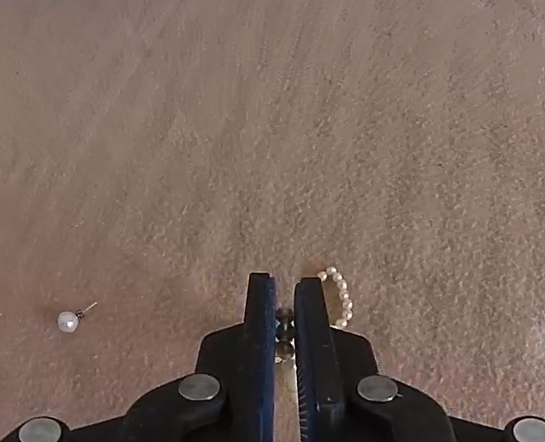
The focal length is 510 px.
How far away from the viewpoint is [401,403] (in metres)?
0.08

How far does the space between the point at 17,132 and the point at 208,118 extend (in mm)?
117

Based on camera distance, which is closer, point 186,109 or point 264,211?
point 264,211

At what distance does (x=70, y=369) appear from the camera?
0.645 ft

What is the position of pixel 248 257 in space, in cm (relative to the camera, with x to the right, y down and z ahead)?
(-1.0, 1.5, 21.2)

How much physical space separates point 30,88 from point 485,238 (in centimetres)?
27.0

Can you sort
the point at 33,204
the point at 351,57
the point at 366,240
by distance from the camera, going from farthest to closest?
1. the point at 351,57
2. the point at 33,204
3. the point at 366,240

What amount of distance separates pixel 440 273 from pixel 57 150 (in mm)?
202

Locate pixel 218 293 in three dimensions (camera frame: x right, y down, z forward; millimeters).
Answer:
(-22, 30, 206)

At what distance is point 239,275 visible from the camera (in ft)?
0.68

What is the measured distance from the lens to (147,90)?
26.8 cm

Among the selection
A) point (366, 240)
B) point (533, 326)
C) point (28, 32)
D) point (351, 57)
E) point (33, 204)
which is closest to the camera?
point (533, 326)

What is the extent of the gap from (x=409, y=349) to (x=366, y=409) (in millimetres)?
111

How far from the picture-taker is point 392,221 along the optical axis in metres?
0.21

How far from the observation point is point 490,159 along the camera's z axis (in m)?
0.22

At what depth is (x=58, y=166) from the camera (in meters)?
0.25

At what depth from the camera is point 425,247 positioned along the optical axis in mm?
203

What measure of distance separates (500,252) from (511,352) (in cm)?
4.3

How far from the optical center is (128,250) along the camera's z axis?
0.725 ft

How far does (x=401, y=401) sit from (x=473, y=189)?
5.98 inches

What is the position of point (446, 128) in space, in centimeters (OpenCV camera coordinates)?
(8.4, -4.3, 23.1)

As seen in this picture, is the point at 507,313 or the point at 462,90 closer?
the point at 507,313
